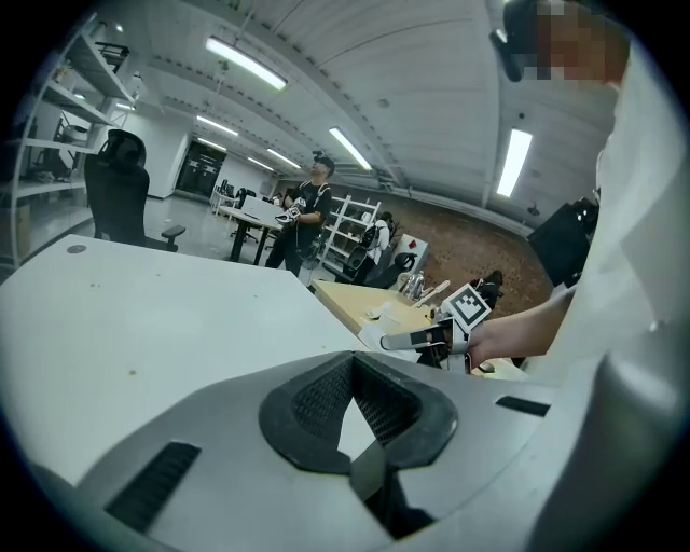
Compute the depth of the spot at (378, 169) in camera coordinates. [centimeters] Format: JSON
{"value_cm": 359.7}
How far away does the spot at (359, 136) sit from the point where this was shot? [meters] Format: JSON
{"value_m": 2.574}
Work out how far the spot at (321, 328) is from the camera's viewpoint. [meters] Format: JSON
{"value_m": 0.389}
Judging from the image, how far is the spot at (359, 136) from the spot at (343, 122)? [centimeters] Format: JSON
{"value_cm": 41.4}
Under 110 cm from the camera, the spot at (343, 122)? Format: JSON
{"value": false}
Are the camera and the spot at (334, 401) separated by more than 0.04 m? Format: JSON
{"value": true}
